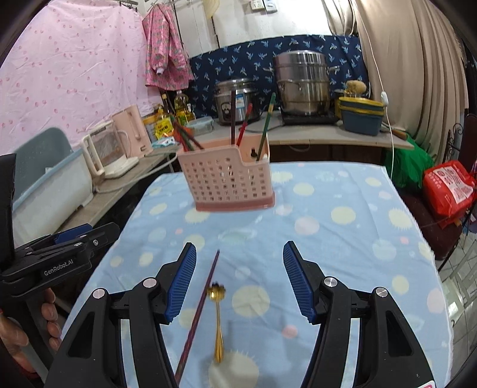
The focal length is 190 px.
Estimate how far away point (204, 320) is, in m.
0.21
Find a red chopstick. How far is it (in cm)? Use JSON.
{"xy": [204, 292], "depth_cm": 25.0}
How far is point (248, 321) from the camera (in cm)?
20.4
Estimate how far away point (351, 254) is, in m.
0.25
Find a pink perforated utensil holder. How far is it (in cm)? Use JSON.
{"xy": [226, 179], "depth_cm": 36.4}
